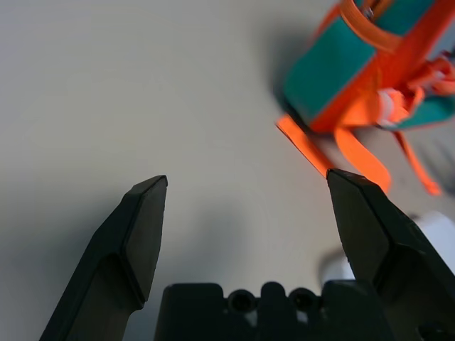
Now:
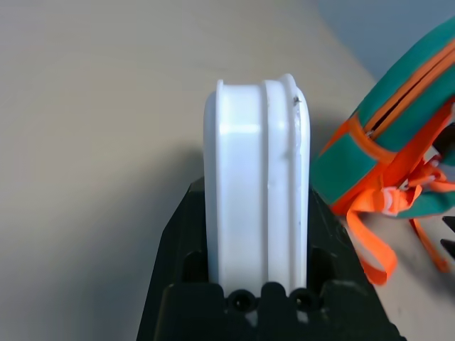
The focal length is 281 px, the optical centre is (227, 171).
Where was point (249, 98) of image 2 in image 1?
moved
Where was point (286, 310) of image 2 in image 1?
on the gripper
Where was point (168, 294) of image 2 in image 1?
on the gripper
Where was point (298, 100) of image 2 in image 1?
moved
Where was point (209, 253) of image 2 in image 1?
moved
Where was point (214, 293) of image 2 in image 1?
on the gripper
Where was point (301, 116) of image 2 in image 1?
moved
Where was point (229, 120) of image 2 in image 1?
out of view
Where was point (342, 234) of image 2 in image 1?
on the gripper
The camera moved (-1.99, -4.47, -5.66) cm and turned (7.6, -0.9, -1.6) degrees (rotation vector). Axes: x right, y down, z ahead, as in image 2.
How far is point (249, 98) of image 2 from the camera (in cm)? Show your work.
In image 1: it moved, so can't triangulate
Depth ≈ 8.0 cm
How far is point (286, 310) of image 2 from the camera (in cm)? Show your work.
In image 1: it moves with the camera, so can't triangulate
Depth ≈ 6.2 cm
